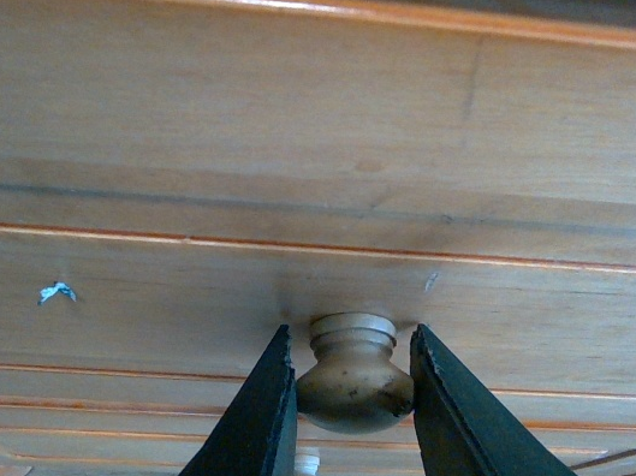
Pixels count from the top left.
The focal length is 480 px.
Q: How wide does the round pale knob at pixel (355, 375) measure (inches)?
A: 0.7 inches.
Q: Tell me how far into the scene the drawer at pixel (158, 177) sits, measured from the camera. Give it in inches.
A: 2.5 inches.
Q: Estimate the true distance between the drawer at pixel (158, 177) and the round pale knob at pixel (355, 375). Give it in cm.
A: 4.9 centimetres.
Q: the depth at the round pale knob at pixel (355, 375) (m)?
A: 0.085 metres.
